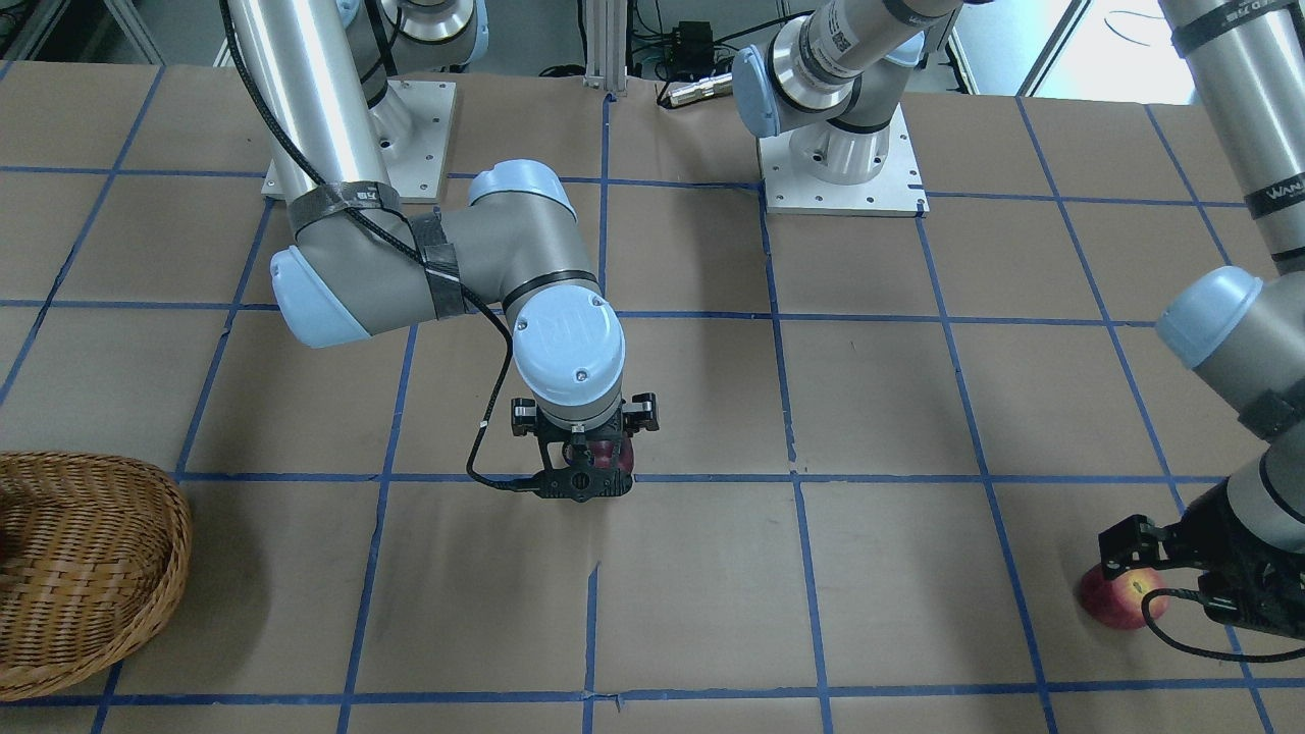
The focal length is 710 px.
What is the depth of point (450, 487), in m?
0.837
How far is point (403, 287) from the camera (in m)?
0.506
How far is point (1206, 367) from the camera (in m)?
0.533
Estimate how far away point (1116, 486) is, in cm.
87.8
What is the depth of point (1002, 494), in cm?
86.6
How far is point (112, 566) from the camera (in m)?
0.760
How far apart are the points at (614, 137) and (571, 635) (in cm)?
76.4
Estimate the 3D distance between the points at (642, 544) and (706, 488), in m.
0.102
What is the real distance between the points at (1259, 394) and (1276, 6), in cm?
29.9
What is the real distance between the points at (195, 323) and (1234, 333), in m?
1.110
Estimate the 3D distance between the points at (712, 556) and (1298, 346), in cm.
54.6
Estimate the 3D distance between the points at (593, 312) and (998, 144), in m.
0.976
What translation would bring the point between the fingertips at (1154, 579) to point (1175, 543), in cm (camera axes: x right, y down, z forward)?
-3.9, -5.5, -8.1
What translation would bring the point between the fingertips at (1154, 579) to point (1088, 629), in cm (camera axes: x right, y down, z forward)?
-0.8, 8.3, 9.4
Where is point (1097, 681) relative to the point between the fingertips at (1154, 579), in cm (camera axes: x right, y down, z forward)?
-1.6, 12.9, 6.6
